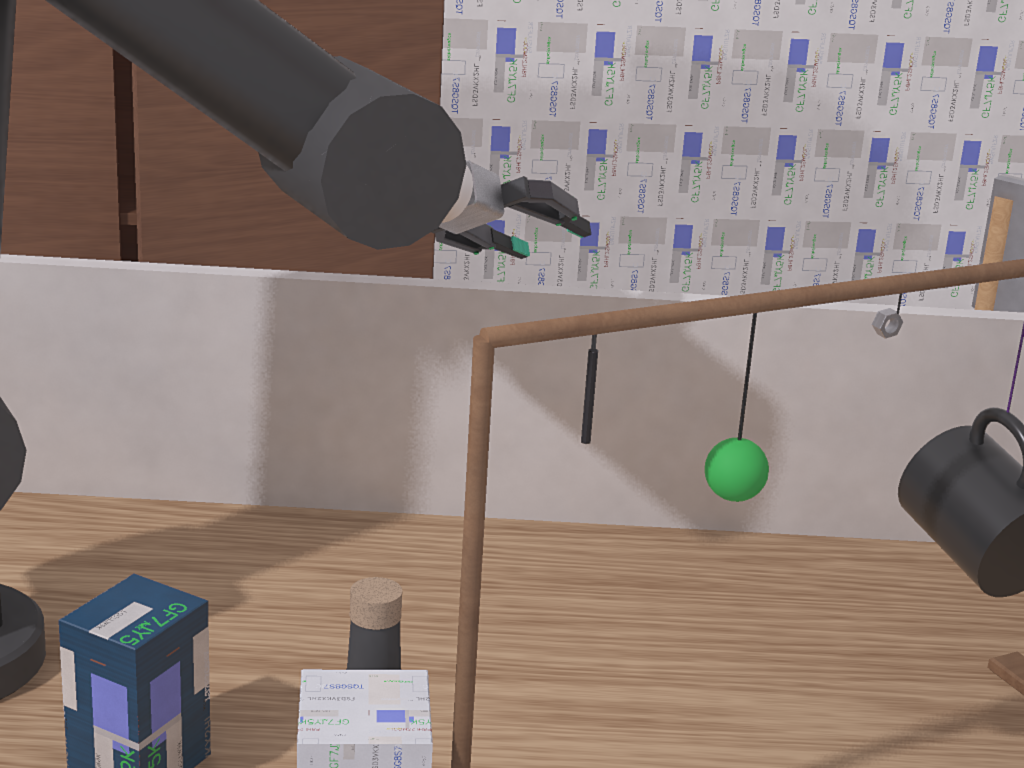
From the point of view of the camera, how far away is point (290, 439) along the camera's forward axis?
4.954 ft

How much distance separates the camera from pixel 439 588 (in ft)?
4.648

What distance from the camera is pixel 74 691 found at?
111.6cm

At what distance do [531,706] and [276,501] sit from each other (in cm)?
38.4

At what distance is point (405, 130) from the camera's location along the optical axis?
112.3 cm

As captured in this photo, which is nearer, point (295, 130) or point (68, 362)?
point (295, 130)

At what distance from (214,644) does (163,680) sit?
0.682ft

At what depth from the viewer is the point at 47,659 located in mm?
1283

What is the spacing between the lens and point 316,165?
43.77 inches

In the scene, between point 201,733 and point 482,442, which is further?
point 201,733

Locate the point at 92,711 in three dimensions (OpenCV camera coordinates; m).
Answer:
(-0.282, 0.220, 1.113)

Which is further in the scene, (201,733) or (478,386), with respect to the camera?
(201,733)

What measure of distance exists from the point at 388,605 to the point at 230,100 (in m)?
0.376

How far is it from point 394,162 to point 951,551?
1.524ft

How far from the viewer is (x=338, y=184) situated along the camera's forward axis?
111.3cm

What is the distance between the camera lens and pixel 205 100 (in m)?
1.117

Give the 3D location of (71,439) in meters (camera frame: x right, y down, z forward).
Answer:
(-0.402, 0.051, 1.512)

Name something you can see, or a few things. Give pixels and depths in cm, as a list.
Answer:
- mug (972,501): 111.9 cm
- ball (736,469): 101.0 cm
